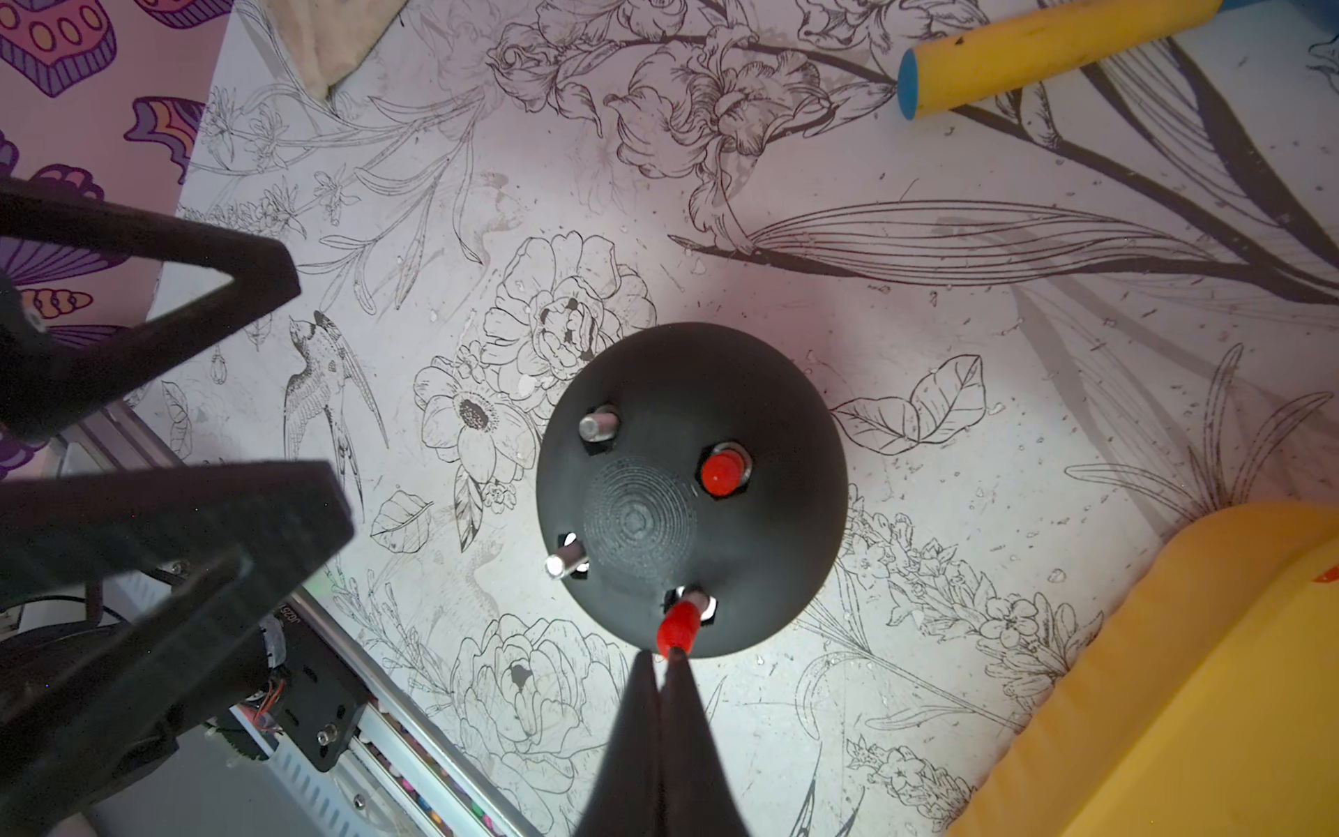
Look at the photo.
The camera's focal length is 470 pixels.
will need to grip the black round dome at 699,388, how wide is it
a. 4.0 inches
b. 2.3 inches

a.

